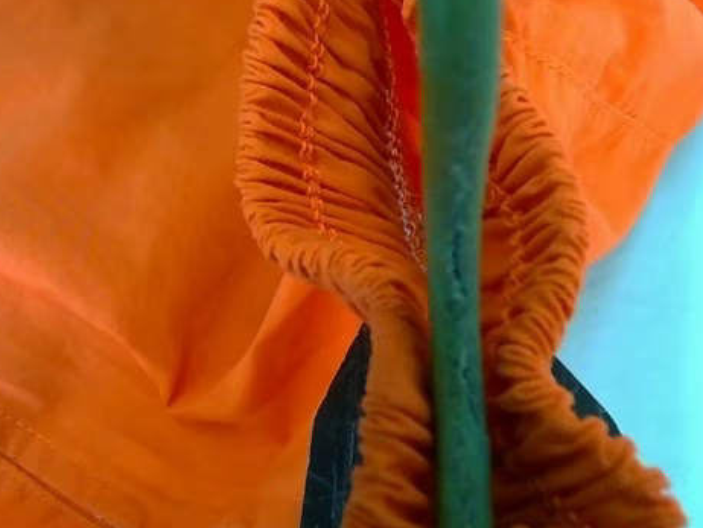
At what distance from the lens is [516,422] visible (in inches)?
3.03

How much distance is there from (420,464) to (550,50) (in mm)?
98

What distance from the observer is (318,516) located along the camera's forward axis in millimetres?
77

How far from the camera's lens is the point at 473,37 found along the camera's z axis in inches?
3.67

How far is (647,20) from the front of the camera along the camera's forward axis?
14.2 centimetres

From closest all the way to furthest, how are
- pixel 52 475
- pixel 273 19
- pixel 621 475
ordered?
pixel 621 475, pixel 273 19, pixel 52 475

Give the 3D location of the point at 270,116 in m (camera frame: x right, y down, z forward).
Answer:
(-0.013, -0.024, 0.098)

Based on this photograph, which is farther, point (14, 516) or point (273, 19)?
point (14, 516)

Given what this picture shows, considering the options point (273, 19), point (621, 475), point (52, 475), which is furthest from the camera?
point (52, 475)

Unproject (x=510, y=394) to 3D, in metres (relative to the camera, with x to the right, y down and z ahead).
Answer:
(0.021, 0.017, 0.076)

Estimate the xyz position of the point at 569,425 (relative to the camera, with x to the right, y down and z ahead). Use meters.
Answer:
(0.028, 0.021, 0.076)

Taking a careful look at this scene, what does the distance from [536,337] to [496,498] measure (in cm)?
2.2

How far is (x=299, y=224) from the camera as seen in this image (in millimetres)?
93

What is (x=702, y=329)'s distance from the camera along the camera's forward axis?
0.155 m

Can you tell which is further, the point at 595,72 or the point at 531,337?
the point at 595,72

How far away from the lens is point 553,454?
7.6cm

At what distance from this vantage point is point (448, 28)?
9.3 centimetres

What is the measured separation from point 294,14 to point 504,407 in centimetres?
7.1

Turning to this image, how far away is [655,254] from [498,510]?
0.109 metres

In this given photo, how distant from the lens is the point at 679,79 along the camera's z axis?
150 millimetres

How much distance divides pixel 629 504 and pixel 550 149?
51 millimetres

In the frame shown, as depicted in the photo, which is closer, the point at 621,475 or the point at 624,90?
the point at 621,475
